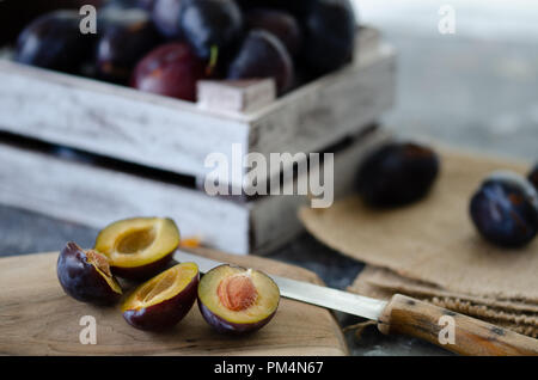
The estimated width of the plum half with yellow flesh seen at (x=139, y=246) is 3 cm.
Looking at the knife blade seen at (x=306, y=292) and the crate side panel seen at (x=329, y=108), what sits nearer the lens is the knife blade.
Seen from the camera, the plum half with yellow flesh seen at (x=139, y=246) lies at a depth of 58 cm.
